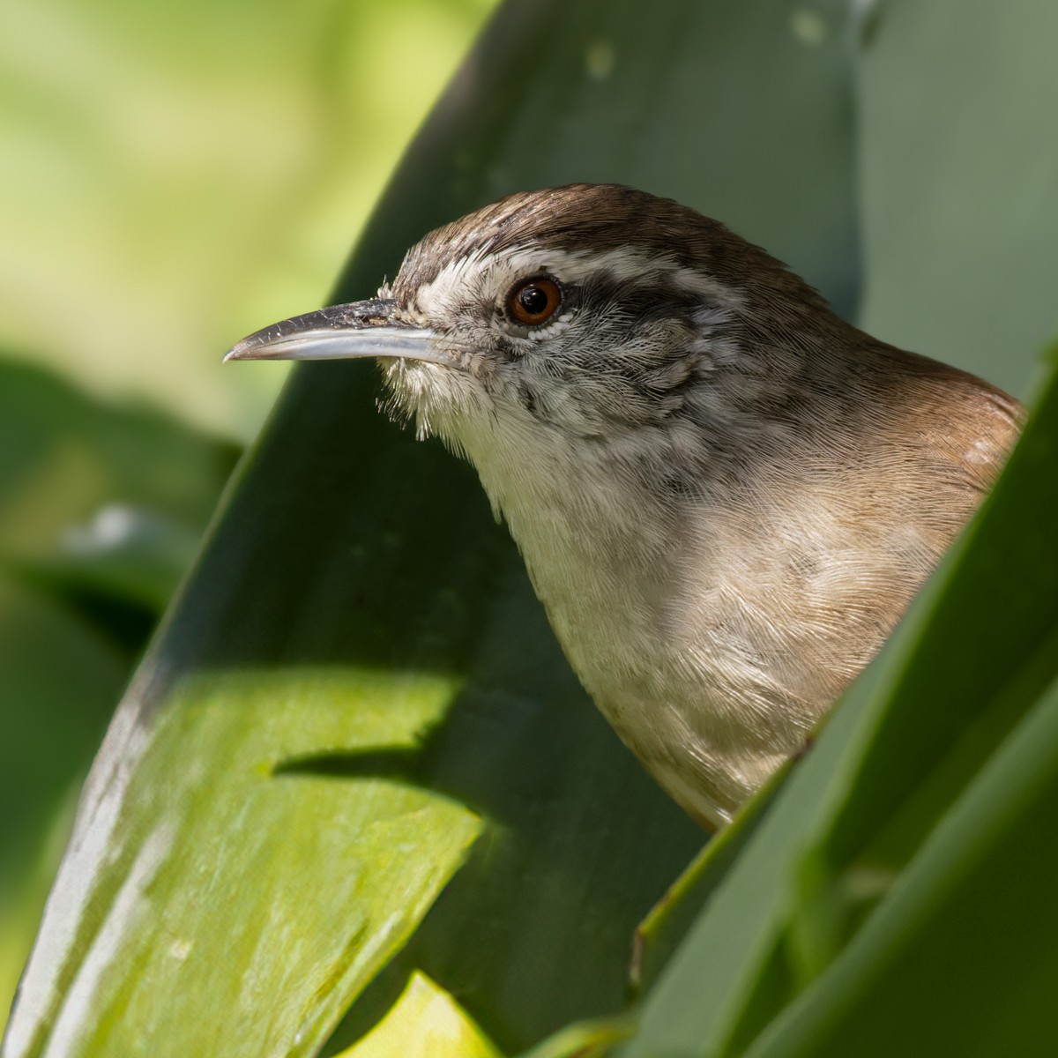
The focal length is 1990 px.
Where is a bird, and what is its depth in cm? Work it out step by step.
Pixel: (676, 457)
Endpoints: (428, 234), (879, 641)
Size in pixels = sqrt((879 - 428)^2 + (641 - 234)^2) = 607 px
Physical size: about 4.4 cm
Depth = focal length * physical size / size in pixels = 1990 * 4.4 / 607 = 14.4 cm
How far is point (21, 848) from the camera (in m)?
0.159
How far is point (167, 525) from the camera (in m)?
0.179
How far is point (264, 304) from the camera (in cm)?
18.4
